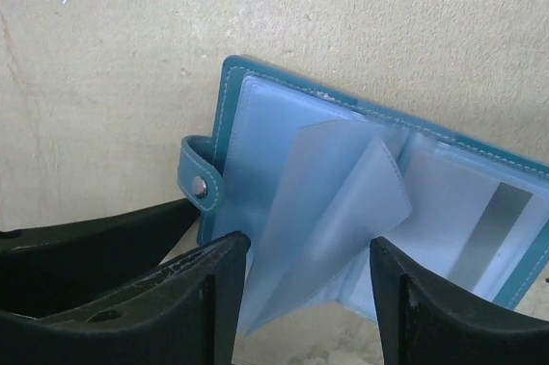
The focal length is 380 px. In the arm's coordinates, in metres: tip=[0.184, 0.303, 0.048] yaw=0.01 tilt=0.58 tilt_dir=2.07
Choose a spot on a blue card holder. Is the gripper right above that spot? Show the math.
Blue card holder: pixel (315, 170)
Spot straight below the gripper: (319, 227)
Error right in the picture ≈ -0.003 m
Error up in the picture ≈ 0.025 m
Picture right, in the arm's axes = (cos(yaw), sin(yaw)) = (cos(0.01), sin(0.01)) = (1.000, 0.010)
Picture up, in the arm's axes = (-sin(yaw), cos(yaw)) = (-0.010, 1.000)
Move = error right × picture right + error up × picture up = -0.003 × (1.000, 0.010) + 0.025 × (-0.010, 1.000) = (-0.003, 0.025) m
New position = tip + move = (0.184, 0.303) + (-0.003, 0.025) = (0.181, 0.328) m
Length of the move = √((-0.003)² + 0.025²) = 0.025 m
Lined up (within 0.02 m)? 0.025 ≥ 0.02, so no
